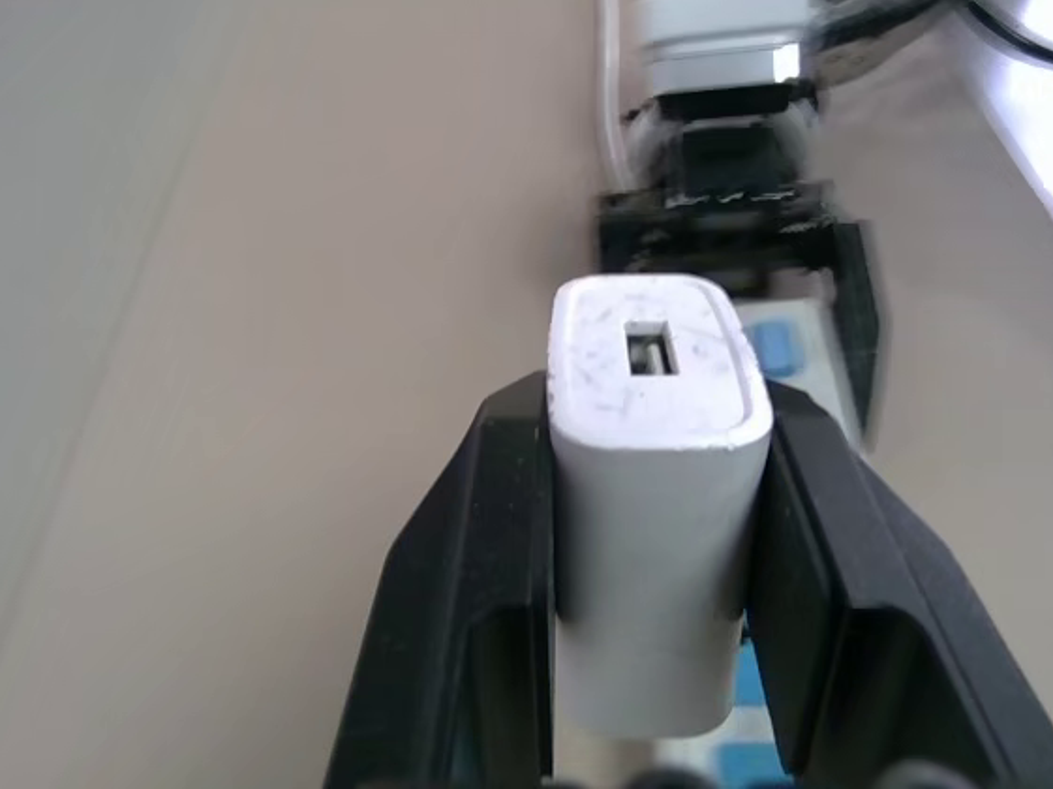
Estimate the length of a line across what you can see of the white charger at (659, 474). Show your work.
Actual span: about 5.6 cm
Endpoints: (659, 275), (659, 737)
Span in pixels = 737 - 275 = 462 px
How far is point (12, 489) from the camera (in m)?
0.285
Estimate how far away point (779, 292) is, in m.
0.250
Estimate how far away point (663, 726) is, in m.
0.088
